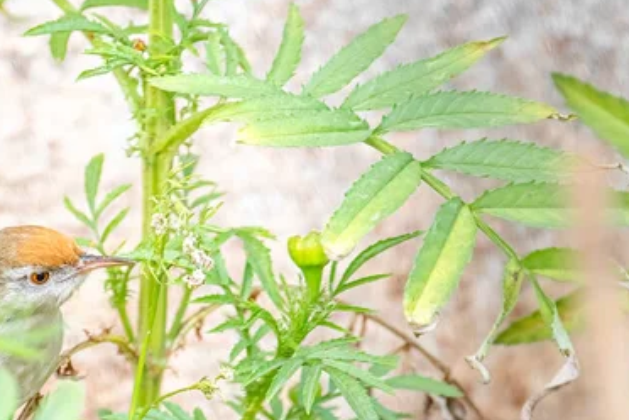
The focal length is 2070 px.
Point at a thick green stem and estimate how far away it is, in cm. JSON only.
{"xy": [159, 109], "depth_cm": 57.5}
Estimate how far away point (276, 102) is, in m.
0.533
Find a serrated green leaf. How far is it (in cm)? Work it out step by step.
Location: (462, 112)
Edges: (382, 119), (557, 110)
Size in pixels = sqrt((557 - 382)^2 + (119 - 110)^2) = 175 px
Physical size ≈ 4.6 cm
Distance = focal length * physical size / size in pixels = 2070 * 4.6 / 175 = 54.4 cm
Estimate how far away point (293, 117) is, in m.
0.532
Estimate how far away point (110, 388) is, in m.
0.791
